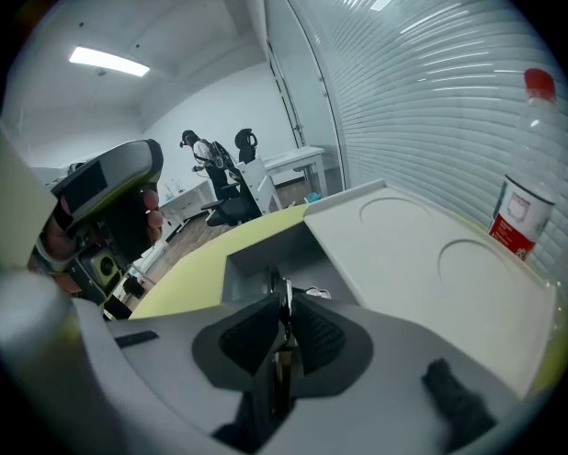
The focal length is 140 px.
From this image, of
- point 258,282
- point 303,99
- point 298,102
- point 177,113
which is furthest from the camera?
point 177,113

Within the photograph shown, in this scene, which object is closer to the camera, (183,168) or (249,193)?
(249,193)

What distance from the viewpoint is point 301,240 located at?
206 millimetres

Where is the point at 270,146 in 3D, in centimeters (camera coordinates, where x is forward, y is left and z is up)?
(266.0, 27.8, 170.2)

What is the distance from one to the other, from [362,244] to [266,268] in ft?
0.50

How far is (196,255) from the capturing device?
348 mm

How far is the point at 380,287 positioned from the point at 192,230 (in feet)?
11.04

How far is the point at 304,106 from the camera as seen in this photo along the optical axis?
1.08m

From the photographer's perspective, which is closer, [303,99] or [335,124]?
[335,124]

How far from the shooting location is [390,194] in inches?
6.49

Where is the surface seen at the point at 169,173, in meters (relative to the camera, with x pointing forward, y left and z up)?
(2.725, 2.841, 1.338)

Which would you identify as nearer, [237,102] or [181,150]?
[237,102]

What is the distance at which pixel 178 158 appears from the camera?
101.51 inches

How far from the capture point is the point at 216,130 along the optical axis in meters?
2.38

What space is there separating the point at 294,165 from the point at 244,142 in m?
0.53

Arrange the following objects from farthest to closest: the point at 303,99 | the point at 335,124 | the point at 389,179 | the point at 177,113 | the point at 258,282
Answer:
the point at 177,113 > the point at 303,99 > the point at 335,124 > the point at 389,179 > the point at 258,282

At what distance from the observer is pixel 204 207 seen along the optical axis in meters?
1.20

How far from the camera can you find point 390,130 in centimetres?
35.6

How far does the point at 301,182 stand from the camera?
3031mm

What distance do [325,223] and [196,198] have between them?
3.56 m

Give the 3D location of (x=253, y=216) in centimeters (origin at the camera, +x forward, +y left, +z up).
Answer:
(142.0, 32.1, 11.5)

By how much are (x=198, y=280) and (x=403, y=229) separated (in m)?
0.35

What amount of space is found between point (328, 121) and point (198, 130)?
298.7 centimetres
